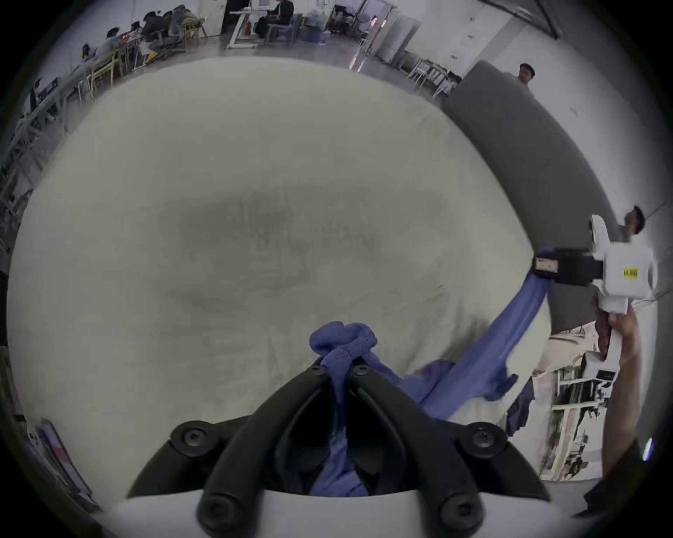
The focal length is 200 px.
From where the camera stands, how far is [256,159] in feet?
0.94

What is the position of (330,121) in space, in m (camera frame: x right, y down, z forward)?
(-0.014, -0.356, 0.393)

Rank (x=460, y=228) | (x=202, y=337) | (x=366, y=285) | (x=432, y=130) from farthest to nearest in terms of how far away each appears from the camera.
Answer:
(x=432, y=130) → (x=460, y=228) → (x=366, y=285) → (x=202, y=337)

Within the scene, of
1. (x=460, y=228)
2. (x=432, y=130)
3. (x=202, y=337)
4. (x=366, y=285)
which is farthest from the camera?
(x=432, y=130)

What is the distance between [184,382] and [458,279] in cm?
47.4

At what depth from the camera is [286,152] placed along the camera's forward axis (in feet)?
1.02

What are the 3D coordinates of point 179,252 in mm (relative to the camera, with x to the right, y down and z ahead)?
(-200, -22, 202)

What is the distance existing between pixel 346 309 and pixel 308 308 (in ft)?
0.17

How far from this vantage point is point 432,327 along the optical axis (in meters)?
0.30

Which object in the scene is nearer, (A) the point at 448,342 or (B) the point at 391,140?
(A) the point at 448,342

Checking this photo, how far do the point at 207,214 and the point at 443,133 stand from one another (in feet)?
3.11

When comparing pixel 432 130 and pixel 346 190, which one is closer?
pixel 346 190

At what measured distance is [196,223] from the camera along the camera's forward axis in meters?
0.22

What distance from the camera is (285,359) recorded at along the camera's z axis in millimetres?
212

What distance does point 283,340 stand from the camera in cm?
21.9

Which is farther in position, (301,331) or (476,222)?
(476,222)

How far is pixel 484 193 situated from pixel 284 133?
2.297 ft

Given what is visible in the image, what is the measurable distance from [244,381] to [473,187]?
0.80 m

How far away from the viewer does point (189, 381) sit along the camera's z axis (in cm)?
16.3

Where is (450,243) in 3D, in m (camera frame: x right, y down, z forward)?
(0.244, -0.056, 0.380)

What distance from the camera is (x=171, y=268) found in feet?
0.63

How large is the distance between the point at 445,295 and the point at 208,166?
465 mm

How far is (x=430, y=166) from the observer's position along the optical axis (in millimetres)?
472
